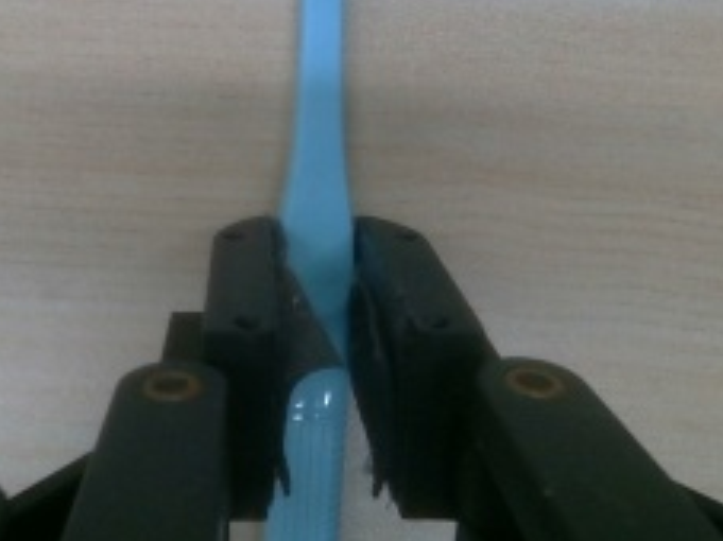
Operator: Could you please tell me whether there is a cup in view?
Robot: No, there is no cup in view.
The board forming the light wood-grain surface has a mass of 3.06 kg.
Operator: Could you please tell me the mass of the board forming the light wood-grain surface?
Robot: The board has a mass of 3.06 kg.
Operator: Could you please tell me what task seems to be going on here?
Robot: Grasping a blue toothbrush-like object
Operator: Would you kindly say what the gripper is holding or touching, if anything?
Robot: The gripper's dark fingers are closed around a long, slim blue object that looks like a toothbrush handle.
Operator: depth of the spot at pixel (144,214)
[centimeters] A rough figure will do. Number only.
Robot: 13
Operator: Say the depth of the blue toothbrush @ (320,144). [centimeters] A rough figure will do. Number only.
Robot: 10
